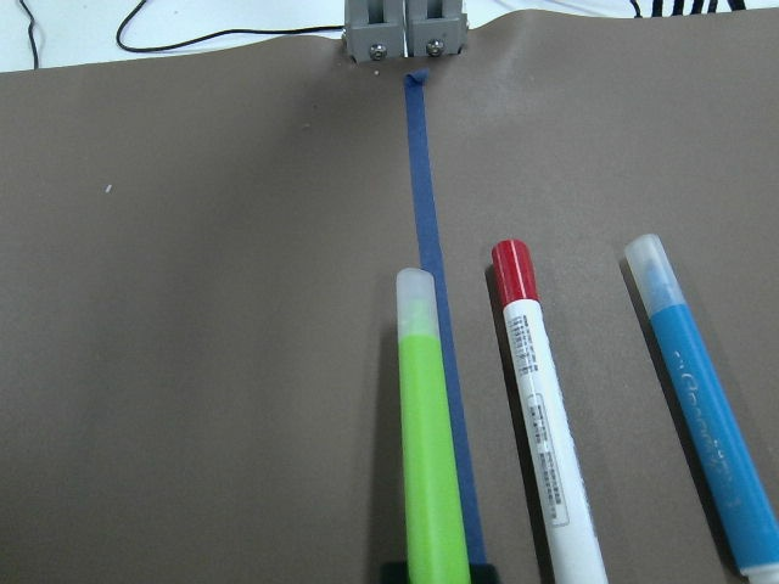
**Question:** What's the z-distance of the green pen at (433, 514) from the camera? Tell me briefly.
**Answer:** The camera is separated from the green pen at (433, 514) by 0.155 m.

**Question:** Camera distance of the red cap at (515, 276)? Tell me briefly.
**Answer:** Relative to the camera, the red cap at (515, 276) sits at a depth of 0.233 m.

**Question:** What would you say the width of the red cap at (515, 276) is? Tell me briefly.
**Answer:** The physical width of the red cap at (515, 276) comes out to 0.016 m.

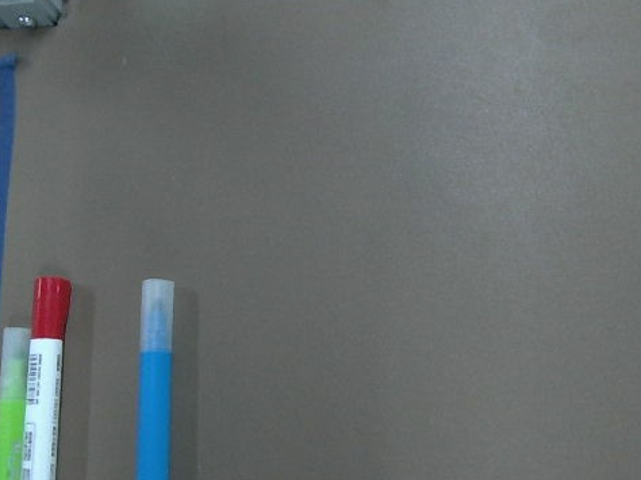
**Question:** What's the z-distance of the red cap at (50, 306) from the camera? Tell me briefly.
**Answer:** The camera is separated from the red cap at (50, 306) by 0.310 m.

